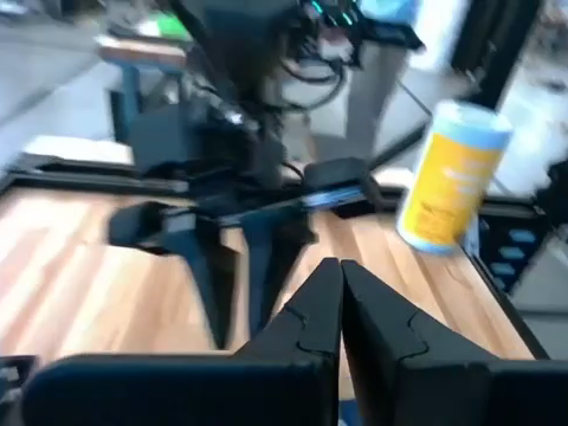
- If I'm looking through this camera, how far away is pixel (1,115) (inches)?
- Pixel (1,115) sits about 115.0 in away.
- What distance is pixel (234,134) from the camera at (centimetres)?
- Close to 22.3 cm.
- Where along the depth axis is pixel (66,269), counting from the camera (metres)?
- Approximately 0.495 m.
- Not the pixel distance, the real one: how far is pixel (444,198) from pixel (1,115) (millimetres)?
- Close to 3389 mm.
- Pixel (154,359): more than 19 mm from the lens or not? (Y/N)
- Y.
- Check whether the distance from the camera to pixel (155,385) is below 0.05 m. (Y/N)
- Y.
